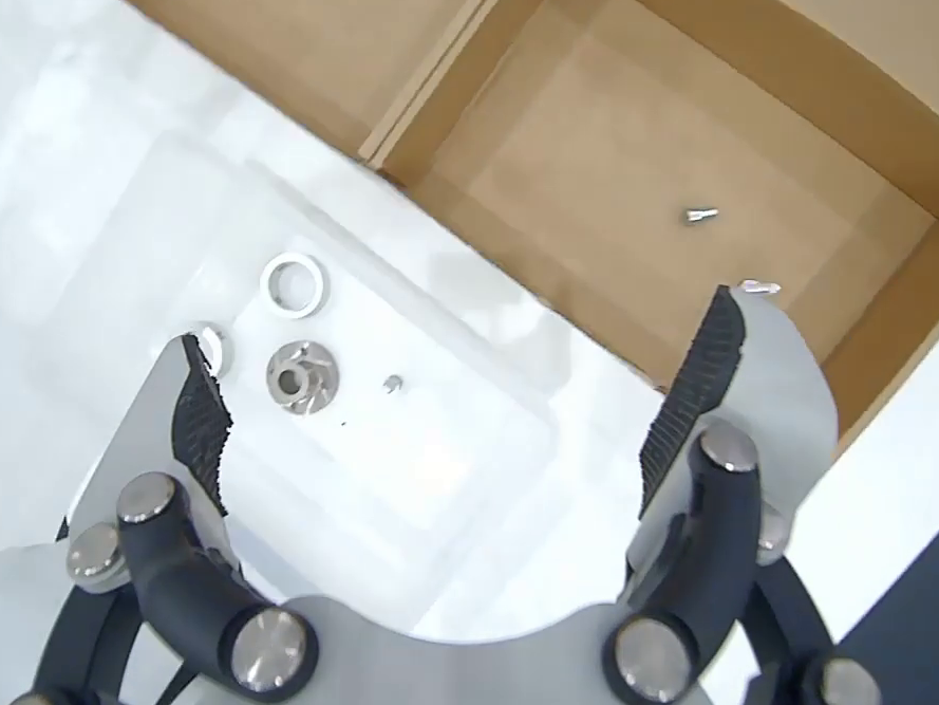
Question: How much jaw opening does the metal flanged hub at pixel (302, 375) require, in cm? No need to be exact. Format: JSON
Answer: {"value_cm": 5}

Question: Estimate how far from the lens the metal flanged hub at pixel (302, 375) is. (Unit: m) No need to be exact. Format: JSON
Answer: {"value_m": 0.37}

